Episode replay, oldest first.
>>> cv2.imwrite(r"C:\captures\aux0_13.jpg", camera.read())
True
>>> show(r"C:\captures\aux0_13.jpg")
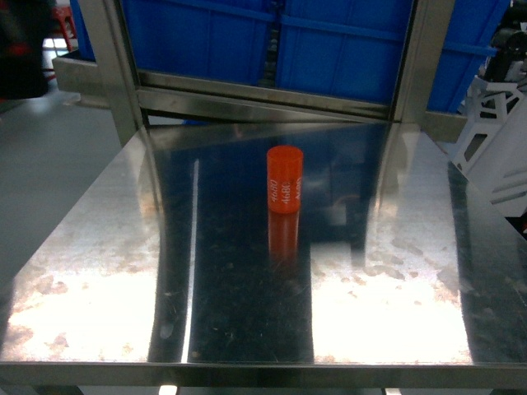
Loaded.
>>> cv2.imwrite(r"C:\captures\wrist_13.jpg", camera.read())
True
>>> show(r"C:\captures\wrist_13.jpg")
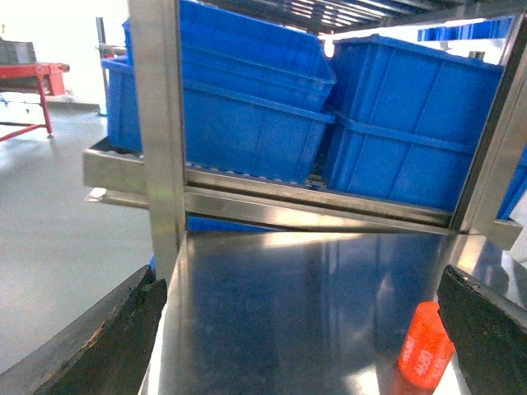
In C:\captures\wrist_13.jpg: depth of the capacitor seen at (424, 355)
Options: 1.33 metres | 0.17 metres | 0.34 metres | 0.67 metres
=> 0.34 metres
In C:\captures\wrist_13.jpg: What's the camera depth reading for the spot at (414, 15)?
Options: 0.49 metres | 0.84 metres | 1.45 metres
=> 0.84 metres
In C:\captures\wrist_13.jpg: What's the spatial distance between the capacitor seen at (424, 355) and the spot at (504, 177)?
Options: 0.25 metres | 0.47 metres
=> 0.47 metres
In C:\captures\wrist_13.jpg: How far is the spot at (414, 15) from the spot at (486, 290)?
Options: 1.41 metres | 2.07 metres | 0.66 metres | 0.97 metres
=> 0.97 metres
